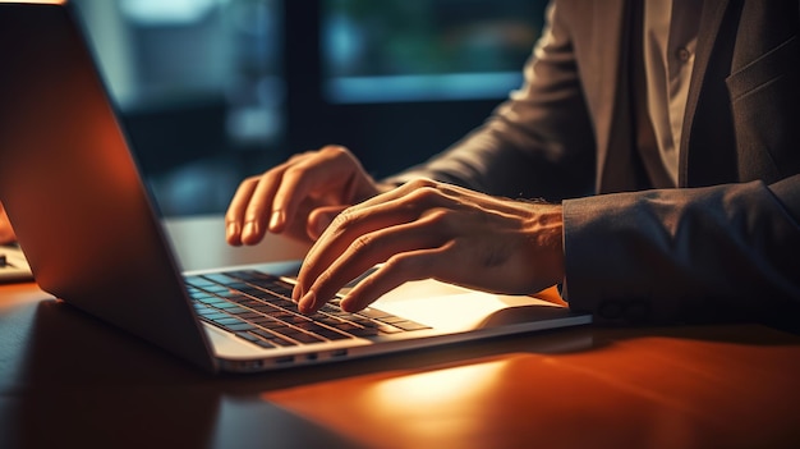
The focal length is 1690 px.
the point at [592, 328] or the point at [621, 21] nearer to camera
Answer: Comparing the point at [592, 328] with the point at [621, 21], the nearer to the camera is the point at [592, 328].
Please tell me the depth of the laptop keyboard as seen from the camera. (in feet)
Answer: The distance between the lens and the laptop keyboard is 4.0 ft.
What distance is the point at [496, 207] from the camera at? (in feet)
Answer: The point at [496, 207] appears at a camera distance of 4.2 ft.
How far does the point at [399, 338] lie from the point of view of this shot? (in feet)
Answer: From the lens, the point at [399, 338] is about 3.7 ft away.
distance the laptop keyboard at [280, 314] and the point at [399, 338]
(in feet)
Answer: As the crow flies, the laptop keyboard at [280, 314] to the point at [399, 338] is 0.4 ft.
